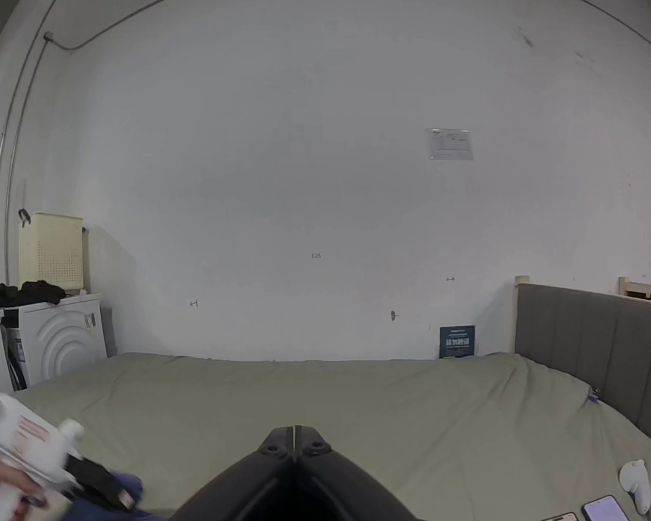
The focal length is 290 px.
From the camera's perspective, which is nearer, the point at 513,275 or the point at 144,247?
the point at 513,275

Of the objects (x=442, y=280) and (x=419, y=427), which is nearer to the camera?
(x=419, y=427)

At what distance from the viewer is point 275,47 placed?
141.7 cm

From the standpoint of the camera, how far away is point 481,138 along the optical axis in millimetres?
1292

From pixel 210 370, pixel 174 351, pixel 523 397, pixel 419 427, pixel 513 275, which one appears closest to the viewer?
pixel 419 427

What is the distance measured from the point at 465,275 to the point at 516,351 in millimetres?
421

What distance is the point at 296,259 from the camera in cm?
135.8

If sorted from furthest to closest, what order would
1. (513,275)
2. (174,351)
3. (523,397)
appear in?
1. (174,351)
2. (513,275)
3. (523,397)

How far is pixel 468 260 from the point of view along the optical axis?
128.0 centimetres

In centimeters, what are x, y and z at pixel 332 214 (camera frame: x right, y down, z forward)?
(3.6, -21.4, 135.0)

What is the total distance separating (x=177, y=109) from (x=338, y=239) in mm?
1216

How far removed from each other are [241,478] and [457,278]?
137.5 centimetres

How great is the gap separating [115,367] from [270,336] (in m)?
0.776

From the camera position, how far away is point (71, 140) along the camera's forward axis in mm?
1560

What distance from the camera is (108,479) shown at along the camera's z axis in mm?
220

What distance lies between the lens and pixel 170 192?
4.721 ft

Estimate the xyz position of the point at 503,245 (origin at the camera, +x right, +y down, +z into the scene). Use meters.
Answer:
(0.854, -0.100, 1.261)

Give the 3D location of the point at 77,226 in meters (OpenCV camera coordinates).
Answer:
(-1.518, -0.282, 1.388)

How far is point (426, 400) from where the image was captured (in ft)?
2.503

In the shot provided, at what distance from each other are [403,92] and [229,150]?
93.4 cm

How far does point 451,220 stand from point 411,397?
844 mm

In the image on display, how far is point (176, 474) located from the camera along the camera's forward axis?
420mm
